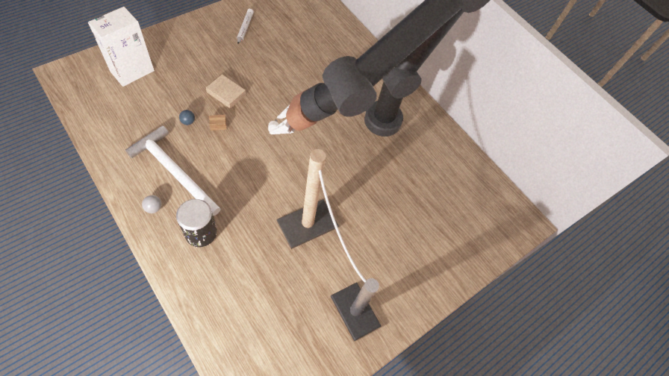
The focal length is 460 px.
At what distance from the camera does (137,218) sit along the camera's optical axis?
1083mm

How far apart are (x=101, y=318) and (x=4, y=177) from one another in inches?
28.05

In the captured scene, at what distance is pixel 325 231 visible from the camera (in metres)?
1.106

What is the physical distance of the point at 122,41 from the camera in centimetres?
115.0

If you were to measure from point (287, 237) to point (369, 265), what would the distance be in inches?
7.99

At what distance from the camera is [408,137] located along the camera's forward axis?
4.208 feet

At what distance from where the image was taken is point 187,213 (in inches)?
38.78

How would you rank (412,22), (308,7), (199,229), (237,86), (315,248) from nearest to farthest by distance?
1. (412,22)
2. (199,229)
3. (315,248)
4. (237,86)
5. (308,7)

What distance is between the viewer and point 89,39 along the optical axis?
2.163 meters

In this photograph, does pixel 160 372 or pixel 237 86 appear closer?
pixel 237 86

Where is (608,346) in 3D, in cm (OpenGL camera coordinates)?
(103.3, -59.9, -174.4)

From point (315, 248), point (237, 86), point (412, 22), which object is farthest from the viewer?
point (237, 86)

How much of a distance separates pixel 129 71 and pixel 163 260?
53.7 cm

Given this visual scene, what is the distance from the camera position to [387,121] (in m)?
1.248

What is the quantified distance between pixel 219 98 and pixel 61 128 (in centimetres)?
106.3

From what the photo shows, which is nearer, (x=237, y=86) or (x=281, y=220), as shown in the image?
(x=281, y=220)

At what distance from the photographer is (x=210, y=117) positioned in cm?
121.1

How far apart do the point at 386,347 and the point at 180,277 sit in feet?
1.578

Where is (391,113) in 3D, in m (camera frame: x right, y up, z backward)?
(0.150, 0.196, -1.217)

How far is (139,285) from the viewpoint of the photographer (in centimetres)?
165.7

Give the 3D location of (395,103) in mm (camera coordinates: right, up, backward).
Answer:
(155, 216, -1179)

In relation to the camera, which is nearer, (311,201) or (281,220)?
(311,201)

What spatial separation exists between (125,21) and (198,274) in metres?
0.648
